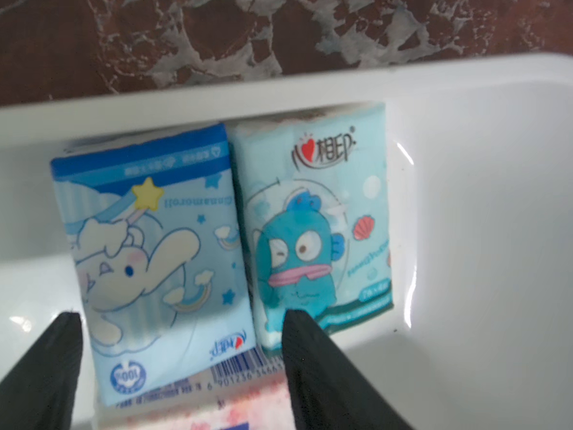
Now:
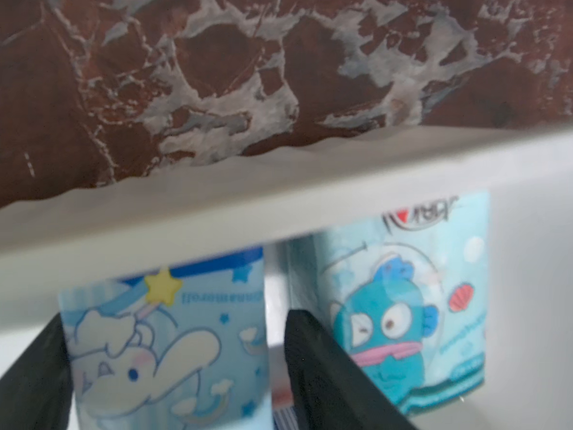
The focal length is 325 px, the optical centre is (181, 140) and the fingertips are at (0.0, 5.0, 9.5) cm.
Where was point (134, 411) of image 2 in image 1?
[132, 302]
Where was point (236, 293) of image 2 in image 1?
[209, 197]
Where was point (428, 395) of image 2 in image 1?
[341, 314]
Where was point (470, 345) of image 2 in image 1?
[375, 271]
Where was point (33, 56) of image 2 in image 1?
[61, 10]
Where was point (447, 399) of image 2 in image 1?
[358, 318]
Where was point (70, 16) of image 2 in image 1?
out of view
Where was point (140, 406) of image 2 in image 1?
[136, 298]
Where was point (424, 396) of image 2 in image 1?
[338, 315]
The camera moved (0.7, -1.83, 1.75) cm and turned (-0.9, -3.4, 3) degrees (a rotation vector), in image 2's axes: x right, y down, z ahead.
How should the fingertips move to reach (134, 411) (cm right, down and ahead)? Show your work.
In image 1: (132, 302)
Lens distortion: small
Corrected for the turn = (132, 302) rotated by (0.9, 3.4, -3) degrees = (160, 296)
Disparity in y = 296 - 411 = -115 px
Pixels from centre = 296 - 140 = 156 px
Depth = (focal length * move down - pixels from centre * move ahead) / disparity = (325 * (-1.83) - 156 * 1.75) / (-115) = (-594.75 - 273) / (-115) = -867.75 / (-115) = 7.5 cm
Right of the camera: about -1.1 cm
Down from the camera: about 5.9 cm
From the fingertips = (right, down, depth) - fingertips = (-1.1, 5.9, 7.5) - (0.0, 5.0, 9.5) = (-1.1, 0.9, -2.0) cm
Between the fingers? yes
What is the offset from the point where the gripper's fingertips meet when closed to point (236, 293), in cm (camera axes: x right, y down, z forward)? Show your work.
In image 1: (209, 197)
Lens distortion: small
Corrected for the turn = (209, 197) rotated by (0.9, 3.4, -3) degrees = (231, 190)
Disparity in y = 190 - 293 = -103 px
Pixels from centre = 190 - 140 = 50 px
Depth = (focal length * move down - pixels from centre * move ahead) / disparity = (325 * (-1.83) - 50 * 1.75) / (-103) = (-594.75 - 87.5) / (-103) = -682.25 / (-103) = 6.6 cm
Right of the camera: about 1.1 cm
Down from the camera: about 2.9 cm
From the fingertips = (right, down, depth) - fingertips = (1.1, 2.9, 6.6) - (0.0, 5.0, 9.5) = (1.1, -2.1, -2.9) cm
Between the fingers? no
